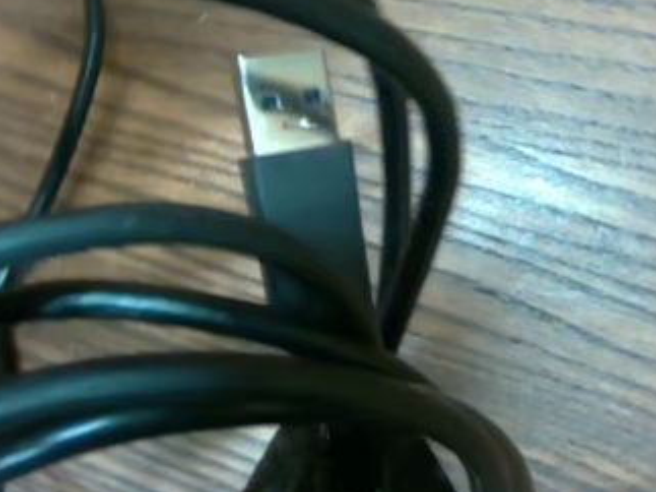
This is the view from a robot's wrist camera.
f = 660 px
Compute the depth of the surface at (648, 226) in camera coordinates. (Unit: millimetres)
157mm
how much further is the surface at (151, 125) than the surface at (342, 354) from the cam
(Unit: millimetres)
98mm
Calculate the distance from the surface at (151, 125) to the surface at (342, 354). (Unit: millimetres)
120mm
I want to know how far the surface at (585, 9) is from the surface at (648, 226). (Unit: millimetres)
59mm
Can you tell me whether the surface at (92, 385) or the surface at (13, 208) is closer to the camera?
the surface at (92, 385)
